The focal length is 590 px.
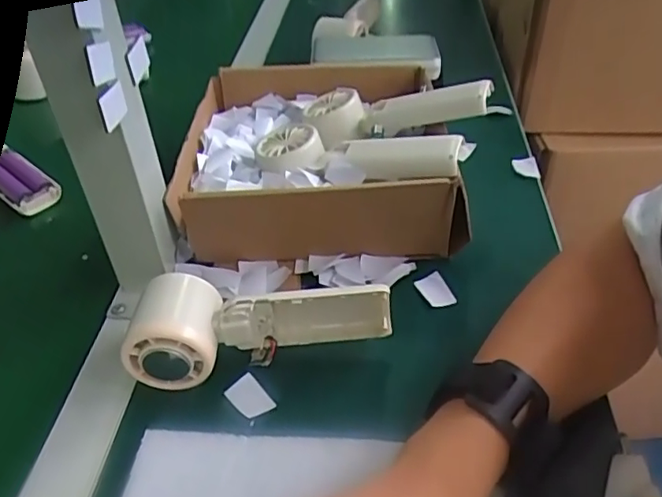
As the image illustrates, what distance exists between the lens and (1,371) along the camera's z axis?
721 mm

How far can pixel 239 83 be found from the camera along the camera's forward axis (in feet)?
1.82

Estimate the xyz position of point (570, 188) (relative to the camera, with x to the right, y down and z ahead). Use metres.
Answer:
(0.320, -0.080, 0.780)

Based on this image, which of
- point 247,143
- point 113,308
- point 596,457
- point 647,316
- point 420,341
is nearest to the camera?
point 596,457

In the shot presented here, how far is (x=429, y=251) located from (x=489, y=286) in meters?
0.05

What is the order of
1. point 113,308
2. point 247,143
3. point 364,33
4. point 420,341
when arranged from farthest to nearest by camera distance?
1. point 364,33
2. point 247,143
3. point 113,308
4. point 420,341

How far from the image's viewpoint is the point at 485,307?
427mm

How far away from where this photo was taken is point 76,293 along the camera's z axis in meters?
0.71

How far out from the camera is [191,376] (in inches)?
14.47

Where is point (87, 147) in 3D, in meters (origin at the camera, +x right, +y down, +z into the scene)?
(-0.151, -0.063, 0.365)

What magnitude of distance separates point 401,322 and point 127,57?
0.24 m

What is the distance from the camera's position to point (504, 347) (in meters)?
0.32

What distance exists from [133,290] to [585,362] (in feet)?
1.02

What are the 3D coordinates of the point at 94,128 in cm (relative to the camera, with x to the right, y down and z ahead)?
(-14.3, -7.2, 35.4)

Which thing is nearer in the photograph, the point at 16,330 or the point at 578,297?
the point at 578,297

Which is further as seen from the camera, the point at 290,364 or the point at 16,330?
the point at 16,330

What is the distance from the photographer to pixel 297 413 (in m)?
0.36

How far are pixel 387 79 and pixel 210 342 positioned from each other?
308 millimetres

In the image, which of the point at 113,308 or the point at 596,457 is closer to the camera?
the point at 596,457

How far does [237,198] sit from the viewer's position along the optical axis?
1.333 ft

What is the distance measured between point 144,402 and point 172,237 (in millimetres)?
130

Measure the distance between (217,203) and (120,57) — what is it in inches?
4.41

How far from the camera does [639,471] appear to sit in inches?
12.58
